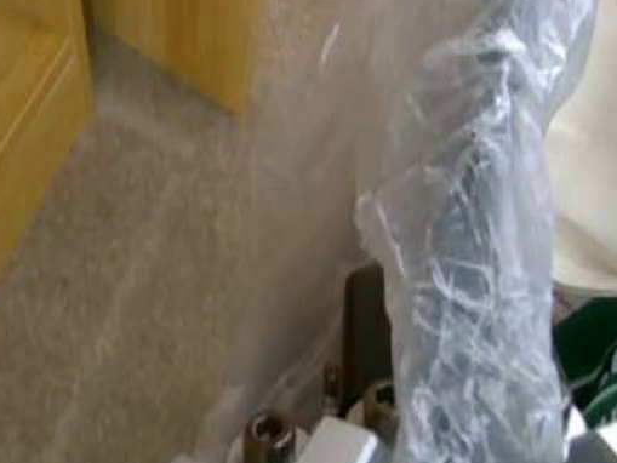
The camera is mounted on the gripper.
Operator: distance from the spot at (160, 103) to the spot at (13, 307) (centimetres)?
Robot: 19.6 cm.
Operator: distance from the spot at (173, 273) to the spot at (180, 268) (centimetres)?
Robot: 0.6 cm.
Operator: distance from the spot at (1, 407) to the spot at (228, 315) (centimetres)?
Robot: 18.2 cm.
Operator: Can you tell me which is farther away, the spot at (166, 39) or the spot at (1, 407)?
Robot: The spot at (166, 39).
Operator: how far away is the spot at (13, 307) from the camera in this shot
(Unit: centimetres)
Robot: 50.5 cm.
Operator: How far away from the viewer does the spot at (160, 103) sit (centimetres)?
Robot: 60.4 cm.
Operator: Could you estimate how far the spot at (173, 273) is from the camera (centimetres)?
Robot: 54.3 cm.
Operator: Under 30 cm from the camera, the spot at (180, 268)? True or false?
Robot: False.
